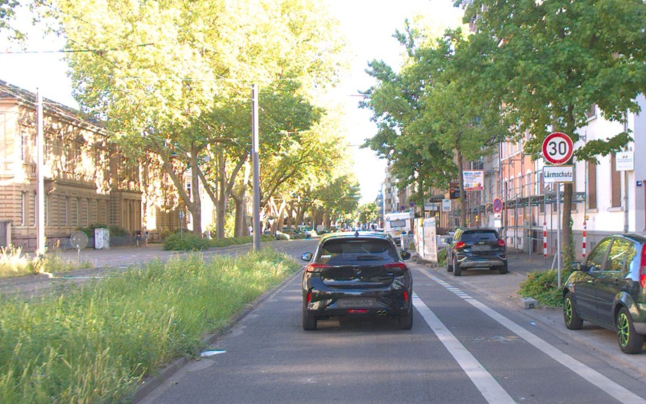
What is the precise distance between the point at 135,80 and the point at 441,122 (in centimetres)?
3429

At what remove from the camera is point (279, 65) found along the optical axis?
77926mm

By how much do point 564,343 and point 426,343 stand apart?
1.90m

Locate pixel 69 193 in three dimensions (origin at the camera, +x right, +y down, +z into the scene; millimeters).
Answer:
(-20967, -666, 70172)

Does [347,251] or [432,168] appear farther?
[432,168]

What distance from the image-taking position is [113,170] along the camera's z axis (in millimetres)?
81477

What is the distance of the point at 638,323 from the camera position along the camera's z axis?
9.78 meters

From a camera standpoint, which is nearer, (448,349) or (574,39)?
(448,349)

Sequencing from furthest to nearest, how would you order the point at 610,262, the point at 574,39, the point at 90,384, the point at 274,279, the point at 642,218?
the point at 642,218 → the point at 274,279 → the point at 574,39 → the point at 610,262 → the point at 90,384

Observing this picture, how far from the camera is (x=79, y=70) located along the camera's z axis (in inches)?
2356

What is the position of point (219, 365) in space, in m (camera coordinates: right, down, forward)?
(-1.16, 1.75, 9.31)

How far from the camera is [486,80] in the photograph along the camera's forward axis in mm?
15661

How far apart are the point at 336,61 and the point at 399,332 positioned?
68.3m

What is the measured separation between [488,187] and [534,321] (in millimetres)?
41835

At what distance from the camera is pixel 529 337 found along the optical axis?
38.0ft

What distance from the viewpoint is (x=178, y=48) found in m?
60.2

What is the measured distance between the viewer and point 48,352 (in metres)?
6.60

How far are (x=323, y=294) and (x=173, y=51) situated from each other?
50772 mm

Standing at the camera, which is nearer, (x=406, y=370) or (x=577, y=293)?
(x=406, y=370)

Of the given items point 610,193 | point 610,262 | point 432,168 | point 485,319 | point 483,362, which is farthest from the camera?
point 432,168

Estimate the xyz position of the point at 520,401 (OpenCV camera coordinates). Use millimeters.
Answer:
(1767, 1705, 7274)

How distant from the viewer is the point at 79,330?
7509 mm

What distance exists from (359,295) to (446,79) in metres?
6.67
